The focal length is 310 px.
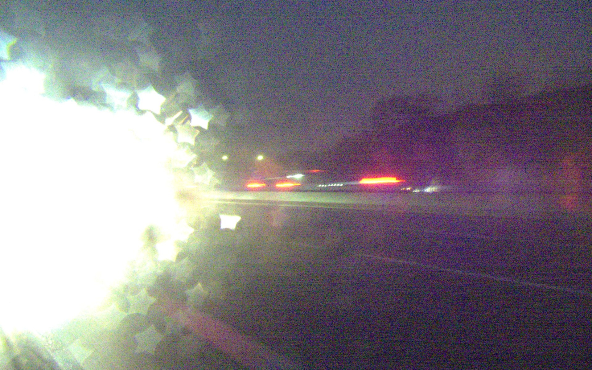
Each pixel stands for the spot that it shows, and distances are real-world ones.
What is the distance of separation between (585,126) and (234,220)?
40.0m

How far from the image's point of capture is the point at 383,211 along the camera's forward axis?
606 inches

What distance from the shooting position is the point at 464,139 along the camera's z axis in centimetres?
4225

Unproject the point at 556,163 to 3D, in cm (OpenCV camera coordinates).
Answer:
(2832, -213, 3285)

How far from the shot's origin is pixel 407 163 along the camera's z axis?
47856 mm

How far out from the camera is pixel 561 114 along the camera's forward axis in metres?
35.4

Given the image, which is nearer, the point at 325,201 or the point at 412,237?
the point at 412,237

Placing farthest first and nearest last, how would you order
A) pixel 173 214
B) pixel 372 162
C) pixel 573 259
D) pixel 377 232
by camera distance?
pixel 372 162 > pixel 173 214 > pixel 377 232 > pixel 573 259

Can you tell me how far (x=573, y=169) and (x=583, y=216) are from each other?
2817 cm

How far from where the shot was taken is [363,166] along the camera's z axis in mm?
62485

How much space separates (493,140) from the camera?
40766 mm

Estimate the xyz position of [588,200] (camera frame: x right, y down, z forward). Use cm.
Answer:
(1000, 54, 1036)

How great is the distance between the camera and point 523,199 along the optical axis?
1160cm

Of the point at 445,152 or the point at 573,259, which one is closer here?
the point at 573,259

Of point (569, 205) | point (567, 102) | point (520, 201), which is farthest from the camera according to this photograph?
point (567, 102)

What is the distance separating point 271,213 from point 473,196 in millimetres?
9313

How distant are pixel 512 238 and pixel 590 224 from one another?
5.09 metres

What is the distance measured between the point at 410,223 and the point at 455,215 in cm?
381

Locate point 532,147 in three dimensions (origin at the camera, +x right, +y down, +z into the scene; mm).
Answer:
(27871, -4129, 35607)

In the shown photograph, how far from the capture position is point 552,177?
104 feet

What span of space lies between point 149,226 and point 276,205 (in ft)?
34.1

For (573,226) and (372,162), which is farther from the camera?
(372,162)

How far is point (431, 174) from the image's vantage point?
4432 centimetres
